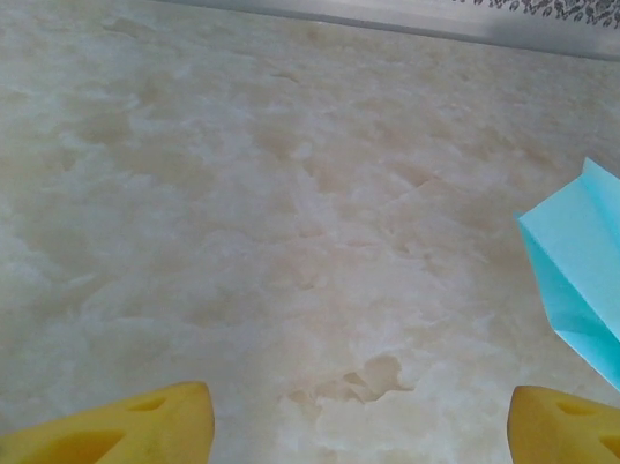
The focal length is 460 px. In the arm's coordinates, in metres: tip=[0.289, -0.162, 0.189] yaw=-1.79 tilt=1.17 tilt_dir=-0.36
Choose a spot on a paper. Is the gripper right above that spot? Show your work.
Paper: at (612, 254)
Spot straight below the gripper: below the picture
Error right in the picture: about 0.168 m
Error up in the picture: about 0.124 m
Picture right, in the arm's axes = (cos(yaw), sin(yaw)) = (cos(-1.79), sin(-1.79)) = (-0.217, -0.976)
Picture up, in the arm's axes = (-sin(yaw), cos(yaw)) = (0.976, -0.217)
Move = error right * picture right + error up * picture up = 0.168 * (-0.217, -0.976) + 0.124 * (0.976, -0.217) = (0.085, -0.191) m
Goal = tip + move = (0.289, -0.162) + (0.085, -0.191) = (0.374, -0.353) m
Distance to move = sqrt(0.085^2 + (-0.191)^2) = 0.209 m
Lined up (within 0.02 m)? 0.209 >= 0.02, so no
